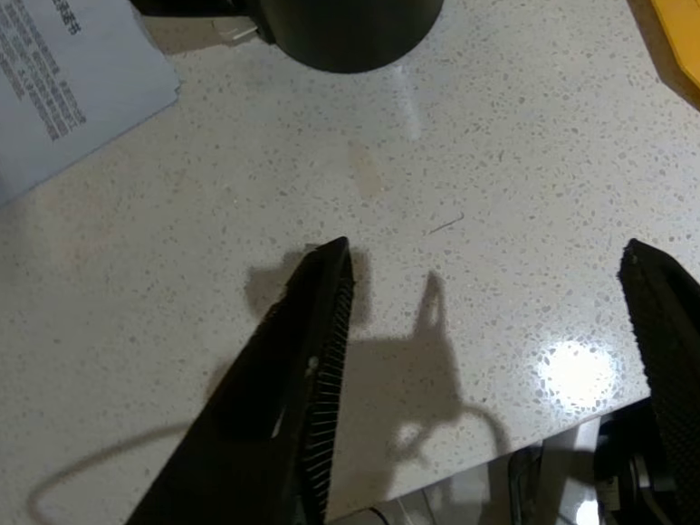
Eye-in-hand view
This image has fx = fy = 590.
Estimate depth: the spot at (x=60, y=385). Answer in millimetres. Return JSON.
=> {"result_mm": 424}
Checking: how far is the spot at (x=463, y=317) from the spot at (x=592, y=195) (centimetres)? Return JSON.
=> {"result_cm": 11.7}
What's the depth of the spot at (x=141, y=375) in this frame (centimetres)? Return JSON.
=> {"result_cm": 41.3}
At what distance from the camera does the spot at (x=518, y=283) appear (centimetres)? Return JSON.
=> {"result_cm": 37.3}
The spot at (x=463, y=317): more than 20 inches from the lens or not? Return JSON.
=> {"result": false}
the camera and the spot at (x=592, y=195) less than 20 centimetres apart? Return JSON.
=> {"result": false}
